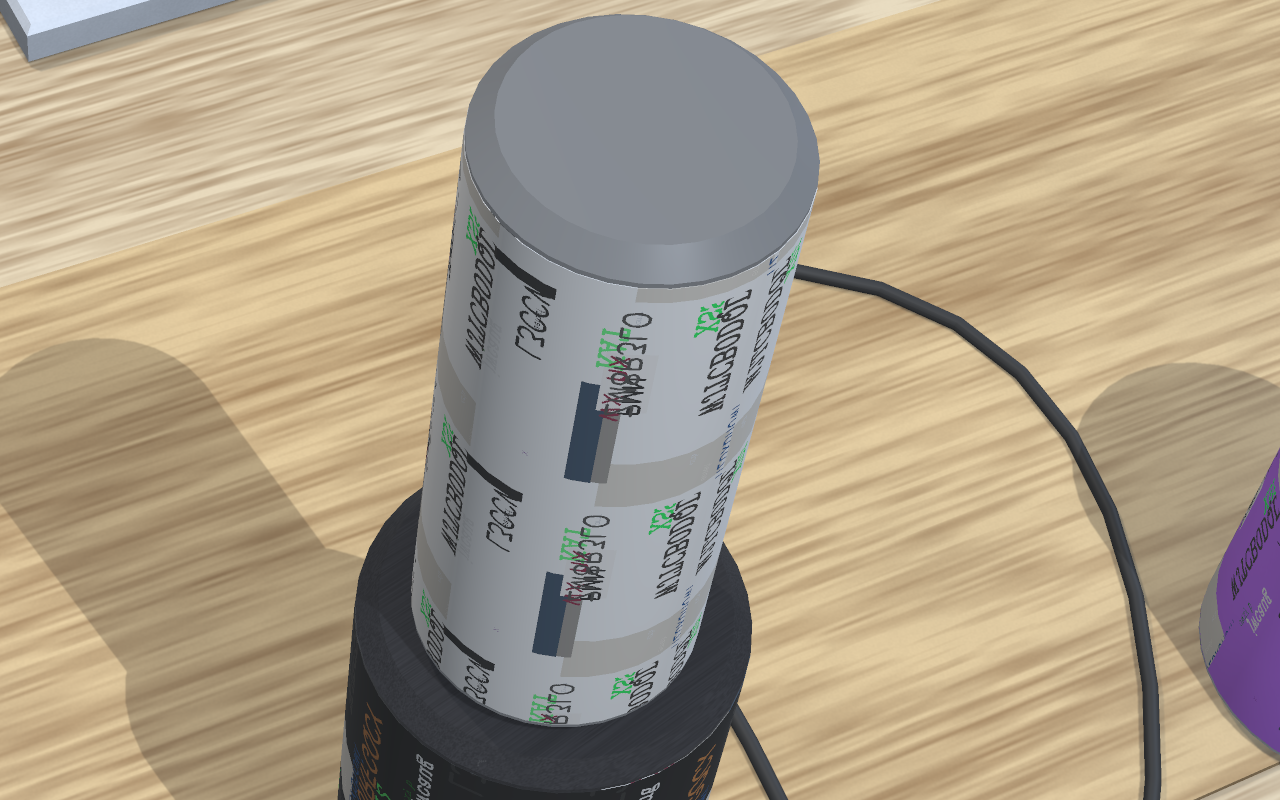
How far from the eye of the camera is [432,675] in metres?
0.521

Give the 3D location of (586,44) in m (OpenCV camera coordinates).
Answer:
(-0.008, -0.053, 0.434)

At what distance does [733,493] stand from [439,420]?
0.168ft

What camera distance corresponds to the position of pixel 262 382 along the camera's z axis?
2.409 feet

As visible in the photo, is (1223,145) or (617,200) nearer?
(617,200)

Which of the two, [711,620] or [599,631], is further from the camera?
[711,620]

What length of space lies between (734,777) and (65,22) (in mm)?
280

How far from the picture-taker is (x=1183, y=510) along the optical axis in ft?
2.451

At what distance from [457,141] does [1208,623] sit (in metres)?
0.242

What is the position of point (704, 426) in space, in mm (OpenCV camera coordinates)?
(10, 4, 448)

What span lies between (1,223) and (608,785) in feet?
1.019

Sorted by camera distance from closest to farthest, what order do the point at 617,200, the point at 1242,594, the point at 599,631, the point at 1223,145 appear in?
the point at 617,200, the point at 599,631, the point at 1242,594, the point at 1223,145

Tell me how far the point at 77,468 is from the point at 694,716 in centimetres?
24.3

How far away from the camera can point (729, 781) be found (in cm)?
68.3

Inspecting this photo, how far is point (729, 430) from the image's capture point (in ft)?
1.496

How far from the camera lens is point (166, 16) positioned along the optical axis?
2.631 ft

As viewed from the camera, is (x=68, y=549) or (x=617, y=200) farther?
(x=68, y=549)

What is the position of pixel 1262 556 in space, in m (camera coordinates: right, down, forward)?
(0.145, 0.037, 0.676)

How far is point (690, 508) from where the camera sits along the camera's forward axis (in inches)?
18.40

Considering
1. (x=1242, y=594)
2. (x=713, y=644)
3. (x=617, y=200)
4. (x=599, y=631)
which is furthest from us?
(x=1242, y=594)

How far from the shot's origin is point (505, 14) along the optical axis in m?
0.824

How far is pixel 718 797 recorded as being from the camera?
0.680 metres

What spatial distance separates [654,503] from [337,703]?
24.0 cm
